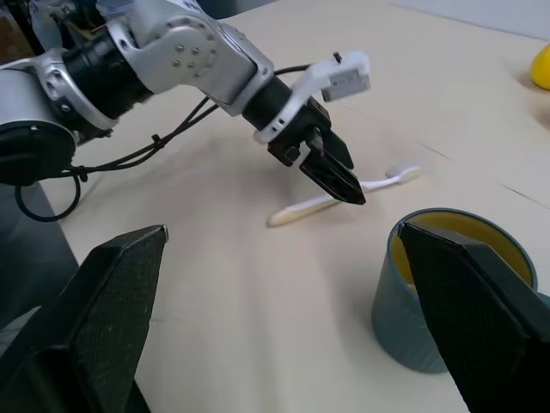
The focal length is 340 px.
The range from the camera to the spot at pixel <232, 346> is 10 inches.
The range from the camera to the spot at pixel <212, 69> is 10 inches.
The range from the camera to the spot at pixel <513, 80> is 19 inches.
